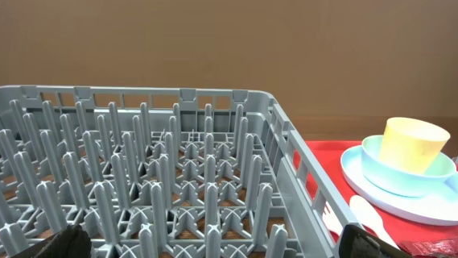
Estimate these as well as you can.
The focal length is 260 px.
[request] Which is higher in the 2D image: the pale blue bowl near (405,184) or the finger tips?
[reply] In the 2D image, the pale blue bowl near (405,184) appears higher than the finger tips.
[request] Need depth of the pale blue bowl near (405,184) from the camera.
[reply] Somewhere near 14.2 inches.
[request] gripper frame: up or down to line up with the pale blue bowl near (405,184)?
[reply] Move the gripper down.
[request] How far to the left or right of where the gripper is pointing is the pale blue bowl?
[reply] 10.5 inches right or so.
